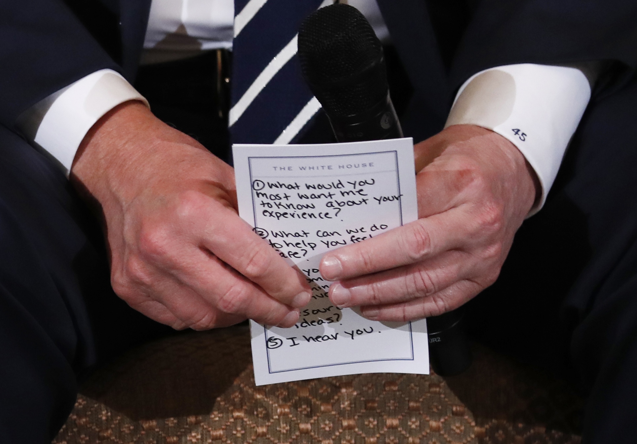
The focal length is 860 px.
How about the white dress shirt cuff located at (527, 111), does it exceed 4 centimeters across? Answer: yes
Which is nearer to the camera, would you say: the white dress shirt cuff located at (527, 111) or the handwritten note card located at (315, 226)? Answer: handwritten note card
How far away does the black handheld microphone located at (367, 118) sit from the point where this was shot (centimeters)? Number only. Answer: 49.1
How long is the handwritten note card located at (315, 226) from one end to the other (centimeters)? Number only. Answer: 13.2
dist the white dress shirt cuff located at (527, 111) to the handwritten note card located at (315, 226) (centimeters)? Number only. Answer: 18.0
